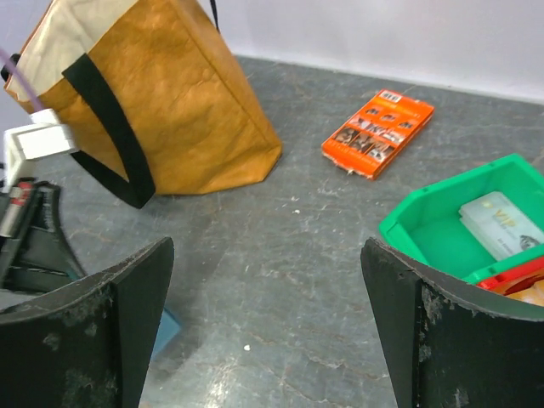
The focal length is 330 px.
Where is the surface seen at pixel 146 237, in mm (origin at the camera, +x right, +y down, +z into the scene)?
(-195, 51, 521)

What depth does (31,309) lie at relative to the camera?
0.074 metres

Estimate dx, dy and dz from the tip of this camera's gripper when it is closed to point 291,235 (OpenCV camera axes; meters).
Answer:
(0.032, 0.025, 0.329)

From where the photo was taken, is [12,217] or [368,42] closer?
[12,217]

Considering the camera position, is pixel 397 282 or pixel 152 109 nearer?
pixel 397 282

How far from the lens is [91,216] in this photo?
0.568 meters

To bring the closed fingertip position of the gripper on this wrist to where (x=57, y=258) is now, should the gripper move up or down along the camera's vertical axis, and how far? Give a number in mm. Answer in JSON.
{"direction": "down", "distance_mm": 34}

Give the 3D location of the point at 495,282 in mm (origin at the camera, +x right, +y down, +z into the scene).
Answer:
(215, 74, 315)

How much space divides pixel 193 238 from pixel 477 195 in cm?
39.7

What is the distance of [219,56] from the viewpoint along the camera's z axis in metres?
0.437

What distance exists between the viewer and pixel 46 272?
31.6 cm

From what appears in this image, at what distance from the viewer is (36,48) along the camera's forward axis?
0.401m

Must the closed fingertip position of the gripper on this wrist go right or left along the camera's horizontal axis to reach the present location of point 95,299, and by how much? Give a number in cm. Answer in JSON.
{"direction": "left", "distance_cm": 4.2}

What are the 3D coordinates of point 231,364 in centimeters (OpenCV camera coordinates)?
(-4.6, 18.7, 39.0)

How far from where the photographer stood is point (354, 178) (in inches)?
20.40

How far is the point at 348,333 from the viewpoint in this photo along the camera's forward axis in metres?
0.388

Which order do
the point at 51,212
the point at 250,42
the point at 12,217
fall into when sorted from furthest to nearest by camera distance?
1. the point at 250,42
2. the point at 51,212
3. the point at 12,217

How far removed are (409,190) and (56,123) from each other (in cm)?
44.5

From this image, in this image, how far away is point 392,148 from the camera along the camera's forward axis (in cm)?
50.9

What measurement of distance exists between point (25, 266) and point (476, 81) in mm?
725

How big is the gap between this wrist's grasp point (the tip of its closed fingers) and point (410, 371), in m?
0.074

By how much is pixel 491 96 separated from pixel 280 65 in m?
0.414

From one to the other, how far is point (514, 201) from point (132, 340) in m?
0.470

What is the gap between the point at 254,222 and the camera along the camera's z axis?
503 mm

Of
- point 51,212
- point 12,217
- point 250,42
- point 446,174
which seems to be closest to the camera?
point 12,217

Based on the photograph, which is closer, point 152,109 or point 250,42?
point 152,109

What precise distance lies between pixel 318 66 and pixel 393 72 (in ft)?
0.529
